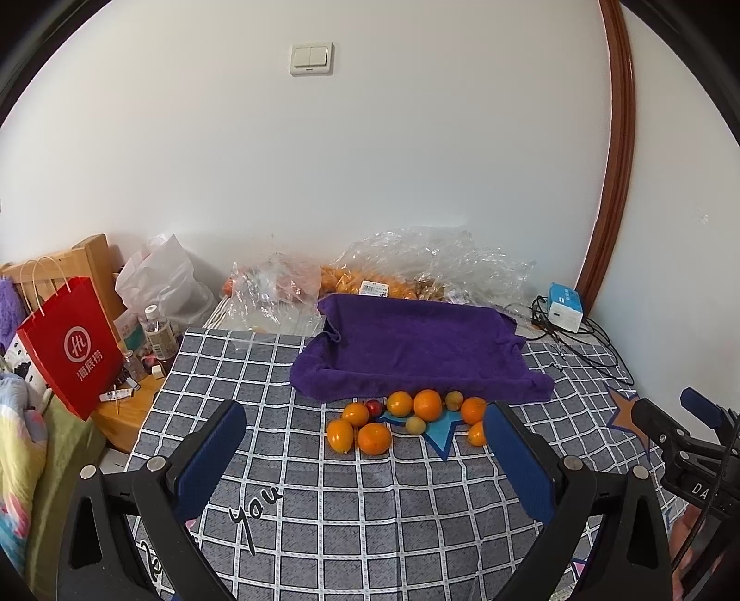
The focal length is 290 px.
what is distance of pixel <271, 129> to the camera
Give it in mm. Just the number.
489

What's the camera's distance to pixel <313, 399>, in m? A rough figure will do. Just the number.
0.37

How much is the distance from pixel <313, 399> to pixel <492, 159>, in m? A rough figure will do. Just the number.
0.61

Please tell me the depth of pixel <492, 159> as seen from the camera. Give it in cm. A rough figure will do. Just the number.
52

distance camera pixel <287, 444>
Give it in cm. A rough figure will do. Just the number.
31

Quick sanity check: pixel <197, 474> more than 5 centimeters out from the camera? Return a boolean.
true

